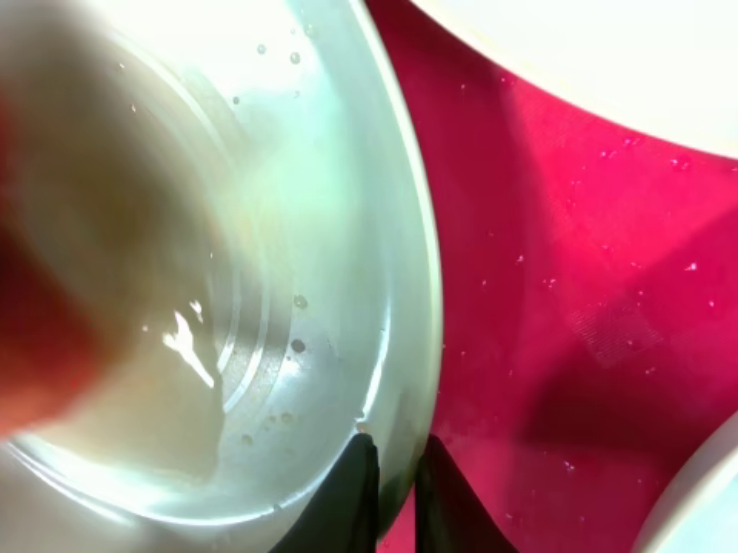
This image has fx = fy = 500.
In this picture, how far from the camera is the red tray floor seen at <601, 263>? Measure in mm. That's 85 mm.
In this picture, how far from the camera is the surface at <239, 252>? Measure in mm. That's 103 mm.
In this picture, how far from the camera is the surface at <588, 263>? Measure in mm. That's 86 mm.
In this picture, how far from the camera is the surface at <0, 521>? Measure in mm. That's 146 mm.
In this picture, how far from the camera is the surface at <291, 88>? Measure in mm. That's 89 mm.
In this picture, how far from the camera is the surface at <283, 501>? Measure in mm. That's 118 mm.
